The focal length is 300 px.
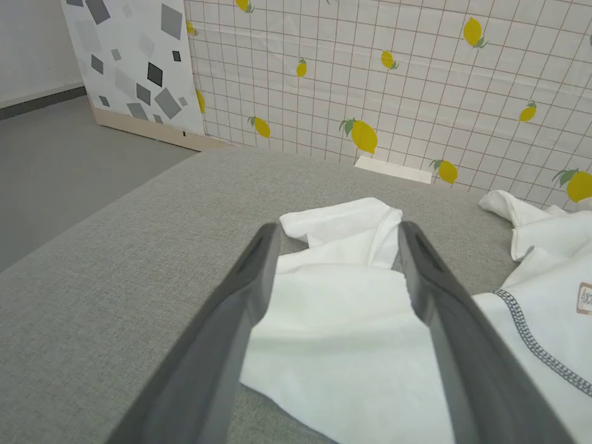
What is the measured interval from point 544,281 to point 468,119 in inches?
26.37

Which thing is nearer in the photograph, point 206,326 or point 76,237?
point 206,326

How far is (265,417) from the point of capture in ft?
0.531

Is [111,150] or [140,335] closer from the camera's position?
[140,335]

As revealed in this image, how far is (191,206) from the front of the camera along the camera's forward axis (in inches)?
12.71

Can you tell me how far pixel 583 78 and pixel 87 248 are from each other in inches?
36.49

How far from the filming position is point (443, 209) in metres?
0.317

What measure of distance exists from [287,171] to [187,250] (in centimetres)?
17.0

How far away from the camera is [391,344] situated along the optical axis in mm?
178

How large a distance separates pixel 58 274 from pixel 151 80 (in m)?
1.039

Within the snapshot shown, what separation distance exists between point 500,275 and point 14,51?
192.5cm

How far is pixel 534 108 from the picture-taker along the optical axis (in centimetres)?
64.9

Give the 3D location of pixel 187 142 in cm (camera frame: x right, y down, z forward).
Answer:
(-41.1, -30.8, 118.8)

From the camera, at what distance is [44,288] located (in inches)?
9.36

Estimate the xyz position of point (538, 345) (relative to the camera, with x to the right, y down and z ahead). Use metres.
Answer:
(0.159, 0.082, 0.183)

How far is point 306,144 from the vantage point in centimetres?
97.3

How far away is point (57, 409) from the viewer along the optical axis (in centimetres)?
16.9

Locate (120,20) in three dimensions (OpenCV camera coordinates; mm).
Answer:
(-569, -656, 990)

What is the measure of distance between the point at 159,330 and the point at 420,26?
2.604 feet

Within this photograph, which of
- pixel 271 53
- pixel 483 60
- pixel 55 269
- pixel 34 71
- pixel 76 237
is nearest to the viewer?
pixel 55 269

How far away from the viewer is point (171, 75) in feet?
3.389

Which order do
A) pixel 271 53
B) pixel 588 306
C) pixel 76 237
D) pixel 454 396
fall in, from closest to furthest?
pixel 454 396 → pixel 588 306 → pixel 76 237 → pixel 271 53

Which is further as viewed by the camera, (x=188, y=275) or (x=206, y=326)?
(x=188, y=275)
